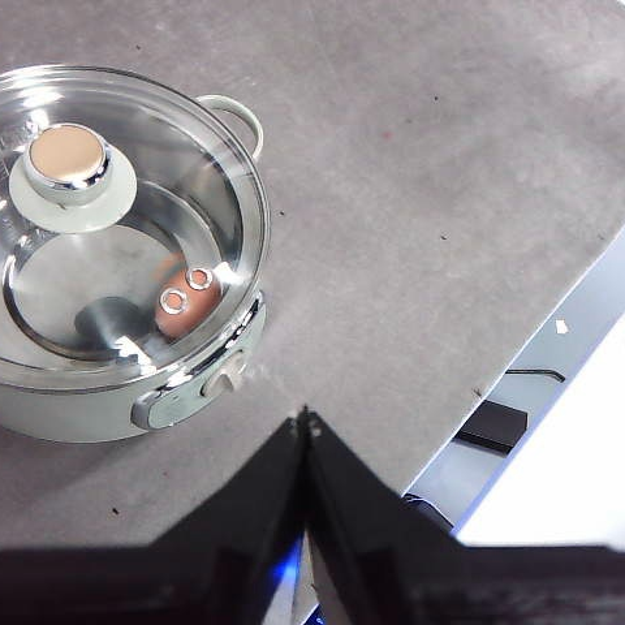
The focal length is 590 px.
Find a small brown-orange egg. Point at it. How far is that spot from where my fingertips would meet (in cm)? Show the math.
Where the fingertips would meet: pixel (303, 432), depth: about 13.3 cm
Small brown-orange egg: pixel (192, 293), depth: about 40.5 cm
Ahead = object depth - fingertip depth = 40.5 - 13.3 = 27.2 cm
Right of the fingertips: about -7.7 cm
Down from the fingertips: about -4.0 cm
Distance = sqrt(ahead^2 + right^2 + down^2) = sqrt(27.2^2 + (-7.7)^2 + (-4.0)^2) = 28.6 cm
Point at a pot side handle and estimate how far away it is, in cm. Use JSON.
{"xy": [218, 103], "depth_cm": 45.8}
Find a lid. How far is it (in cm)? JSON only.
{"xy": [76, 215], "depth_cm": 34.3}
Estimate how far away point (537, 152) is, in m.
0.68
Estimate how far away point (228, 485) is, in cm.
9.6
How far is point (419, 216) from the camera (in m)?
0.61
